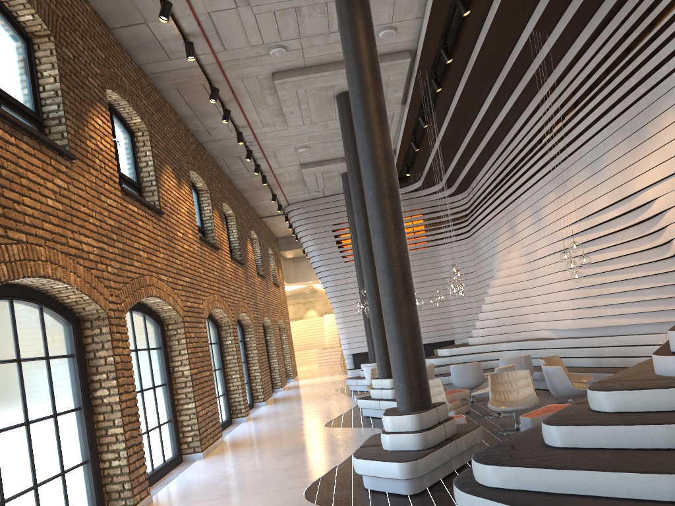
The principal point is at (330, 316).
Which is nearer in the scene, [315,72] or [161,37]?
[161,37]

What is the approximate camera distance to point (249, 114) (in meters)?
11.4

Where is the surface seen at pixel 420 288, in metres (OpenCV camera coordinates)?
(2.87, -0.88, 18.62)

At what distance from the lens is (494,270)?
15083 mm

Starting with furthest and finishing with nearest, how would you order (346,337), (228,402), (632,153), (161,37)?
1. (346,337)
2. (228,402)
3. (161,37)
4. (632,153)

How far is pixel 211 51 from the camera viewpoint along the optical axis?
8.73 metres

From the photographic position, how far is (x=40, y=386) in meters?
5.51

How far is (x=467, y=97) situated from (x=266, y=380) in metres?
9.26

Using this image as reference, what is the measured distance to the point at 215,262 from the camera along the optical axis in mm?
12259

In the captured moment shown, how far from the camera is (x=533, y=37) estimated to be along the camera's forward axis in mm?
8718

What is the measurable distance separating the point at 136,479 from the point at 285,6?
623 cm

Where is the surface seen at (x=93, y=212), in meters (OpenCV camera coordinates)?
(-2.61, -1.14, 6.41)

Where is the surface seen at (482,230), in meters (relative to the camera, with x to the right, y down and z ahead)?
(4.15, -2.33, 15.91)

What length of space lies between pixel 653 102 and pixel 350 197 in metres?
9.71

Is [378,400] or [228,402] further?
[228,402]

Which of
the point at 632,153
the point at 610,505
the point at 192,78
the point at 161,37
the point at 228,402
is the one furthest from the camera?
the point at 228,402

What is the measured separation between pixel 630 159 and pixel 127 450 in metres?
7.16

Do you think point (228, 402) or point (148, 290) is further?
point (228, 402)

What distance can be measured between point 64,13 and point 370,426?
7234mm

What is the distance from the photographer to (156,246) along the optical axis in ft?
27.7

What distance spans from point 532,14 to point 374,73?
3710mm

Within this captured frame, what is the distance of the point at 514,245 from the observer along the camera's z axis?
13171 mm

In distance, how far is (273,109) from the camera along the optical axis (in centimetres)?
1130
